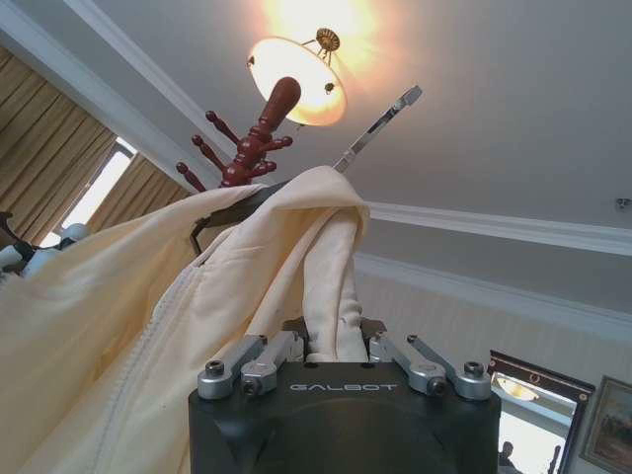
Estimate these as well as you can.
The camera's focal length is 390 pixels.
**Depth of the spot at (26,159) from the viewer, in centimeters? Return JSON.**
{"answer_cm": 403.0}

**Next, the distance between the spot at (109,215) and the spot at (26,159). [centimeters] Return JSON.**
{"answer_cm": 103.8}

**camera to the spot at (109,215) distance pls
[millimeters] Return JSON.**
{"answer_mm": 4752}

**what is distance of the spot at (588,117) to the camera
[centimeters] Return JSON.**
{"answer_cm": 175.5}

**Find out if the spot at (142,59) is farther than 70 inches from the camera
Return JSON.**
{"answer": true}

